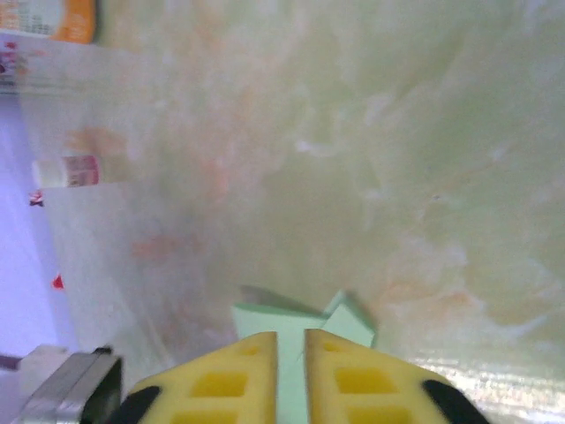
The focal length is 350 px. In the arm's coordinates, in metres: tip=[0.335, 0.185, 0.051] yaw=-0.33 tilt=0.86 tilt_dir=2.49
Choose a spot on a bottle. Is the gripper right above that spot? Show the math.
Bottle: at (86, 170)
Spot straight below the gripper: (378, 299)
Gap right in the picture ≈ -0.295 m
Gap up in the picture ≈ 0.038 m
Picture right, in the arm's axes = (cos(yaw), sin(yaw)) = (cos(-0.33), sin(-0.33)) = (0.946, -0.324)
Picture up, in the arm's axes = (-sin(yaw), cos(yaw)) = (0.324, 0.946)
Move = gap right × picture right + gap up × picture up = -0.295 × (0.946, -0.324) + 0.038 × (0.324, 0.946) = (-0.267, 0.132) m
New position = tip + move = (0.335, 0.185) + (-0.267, 0.132) = (0.068, 0.317) m
Length of the move = √((-0.267)² + 0.132²) = 0.298 m
Lined up (within 0.02 m)? 0.298 ≥ 0.02, so no
